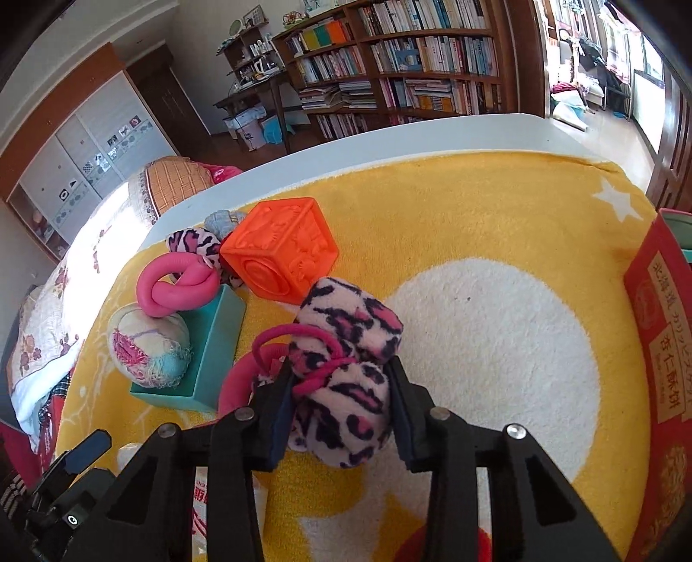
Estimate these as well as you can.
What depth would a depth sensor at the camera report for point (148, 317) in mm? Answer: 150 millimetres
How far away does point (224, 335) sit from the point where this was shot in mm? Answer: 165 millimetres
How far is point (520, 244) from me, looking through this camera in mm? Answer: 149 millimetres
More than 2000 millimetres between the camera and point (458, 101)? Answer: No
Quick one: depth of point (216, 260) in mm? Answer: 199 millimetres
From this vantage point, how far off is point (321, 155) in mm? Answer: 351 millimetres
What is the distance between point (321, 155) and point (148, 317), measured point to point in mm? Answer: 316 millimetres
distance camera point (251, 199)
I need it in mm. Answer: 332 millimetres
